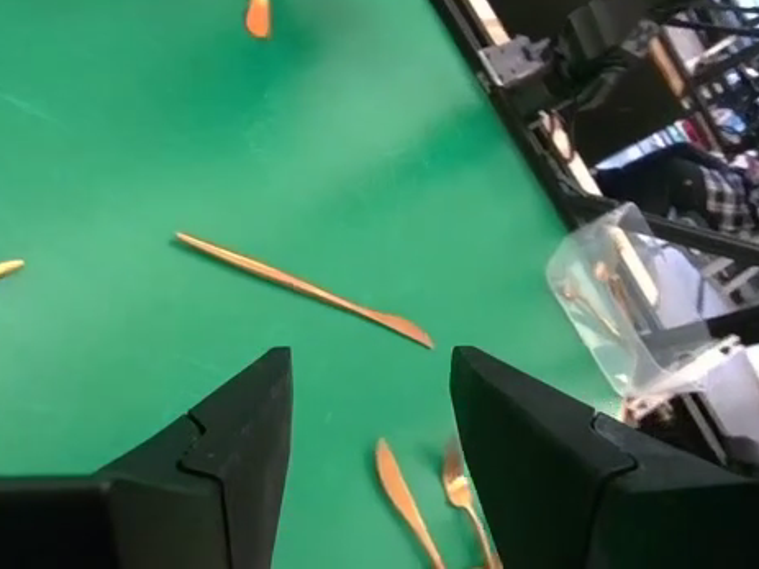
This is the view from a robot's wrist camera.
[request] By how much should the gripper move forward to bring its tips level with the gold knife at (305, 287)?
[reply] I'd say 23.9 cm.
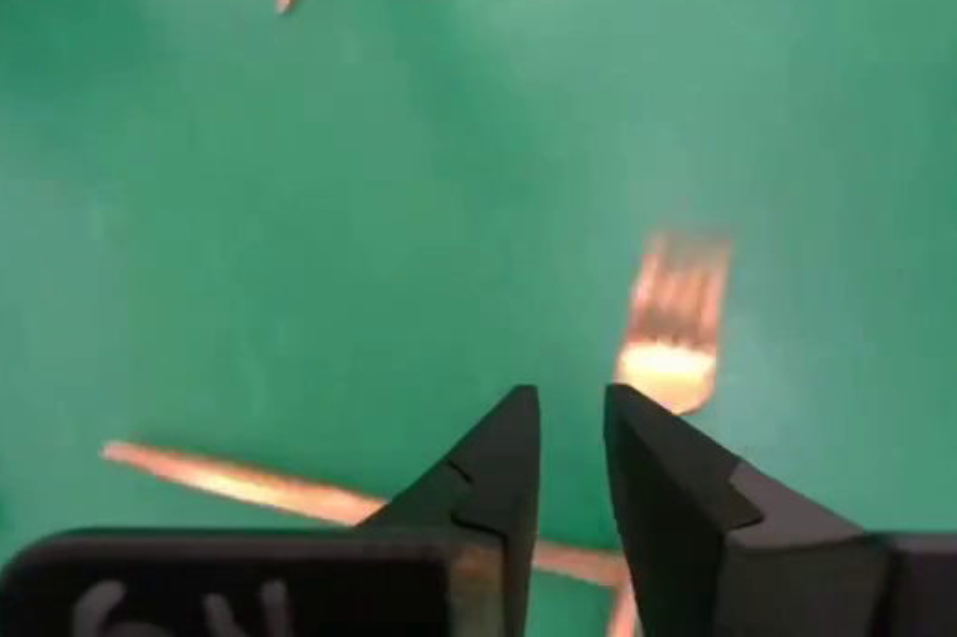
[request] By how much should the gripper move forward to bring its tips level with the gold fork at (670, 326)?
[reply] I'd say 5.3 cm.
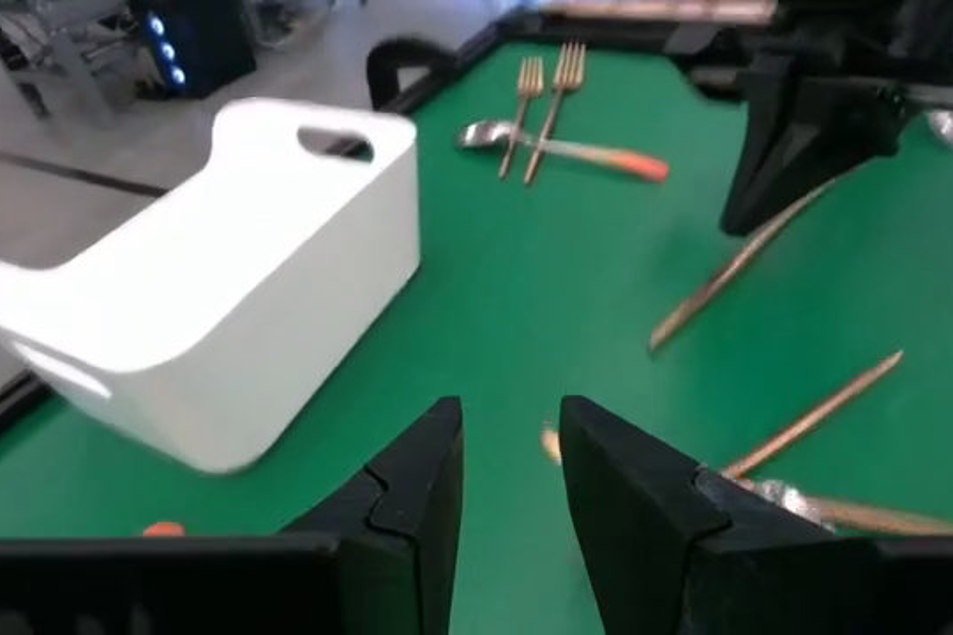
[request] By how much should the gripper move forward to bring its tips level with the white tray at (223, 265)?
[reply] I'd say 24.4 cm.
